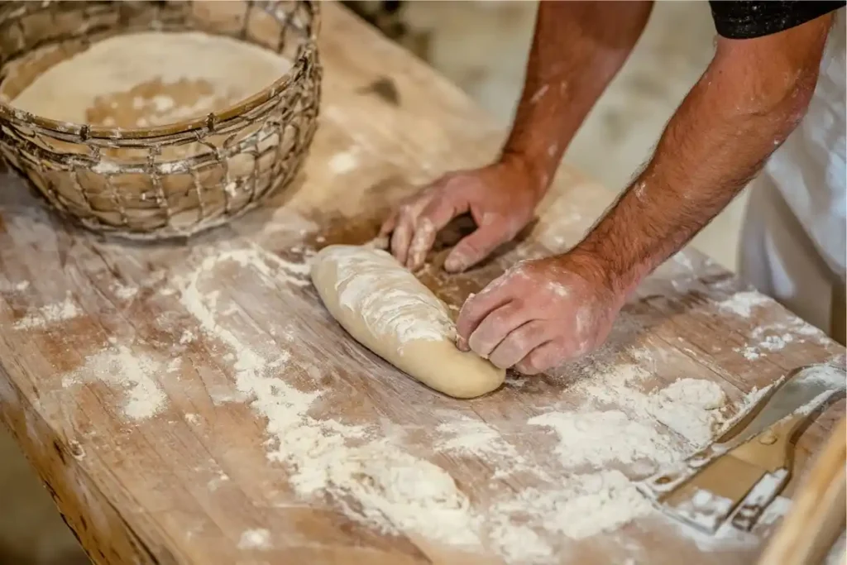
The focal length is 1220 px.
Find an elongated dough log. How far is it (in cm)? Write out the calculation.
Pixel: (398, 319)
Endpoints: (318, 253), (485, 392)
Span in the image = √((485 − 318)² + (392 − 253)²) = 217 px
Real span ≈ 20.0 cm
Depth = focal length × real span ÷ span in the image = 1220 × 20.0 ÷ 217 = 112.4 cm
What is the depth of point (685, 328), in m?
1.183
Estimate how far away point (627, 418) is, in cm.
108.6
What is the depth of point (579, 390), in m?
1.114
